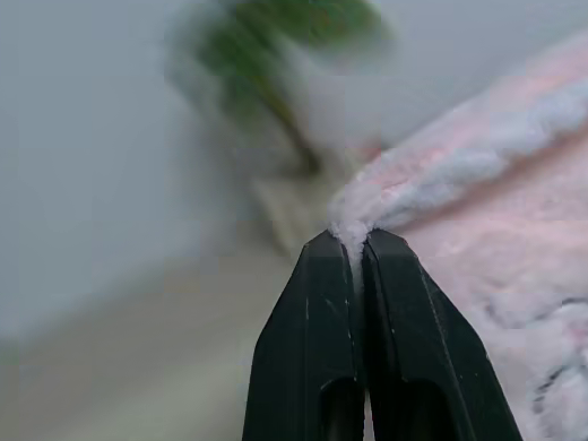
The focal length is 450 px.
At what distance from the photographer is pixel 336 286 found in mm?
74

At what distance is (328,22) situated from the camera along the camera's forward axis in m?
0.342

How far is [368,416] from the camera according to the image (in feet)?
0.250

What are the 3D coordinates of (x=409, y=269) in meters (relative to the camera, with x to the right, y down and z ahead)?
(0.020, 0.008, 0.077)

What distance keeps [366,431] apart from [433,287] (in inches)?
1.11

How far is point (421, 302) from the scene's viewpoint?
70mm

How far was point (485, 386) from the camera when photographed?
6.1 cm

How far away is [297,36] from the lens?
0.339m

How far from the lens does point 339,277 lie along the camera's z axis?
7.6cm

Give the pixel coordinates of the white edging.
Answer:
[478,158]

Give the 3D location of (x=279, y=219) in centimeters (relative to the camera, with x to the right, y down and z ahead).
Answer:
(-1.3, -0.1, 43.8)

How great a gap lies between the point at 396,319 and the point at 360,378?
0.011 metres

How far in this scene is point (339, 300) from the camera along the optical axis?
0.233ft
